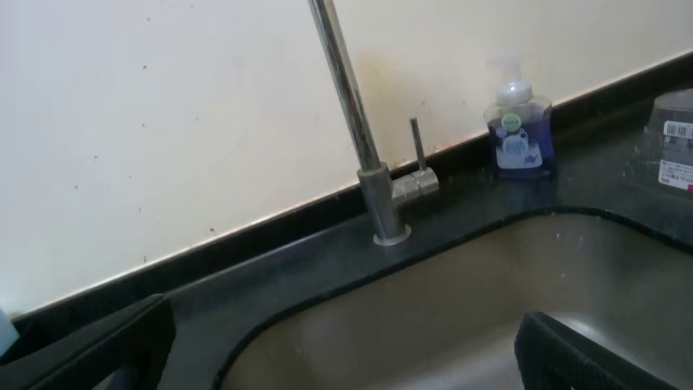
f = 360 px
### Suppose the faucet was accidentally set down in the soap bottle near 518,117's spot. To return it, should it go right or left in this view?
Left.

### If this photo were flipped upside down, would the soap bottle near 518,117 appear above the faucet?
No.

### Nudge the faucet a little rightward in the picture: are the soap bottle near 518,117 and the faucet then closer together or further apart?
Closer together.

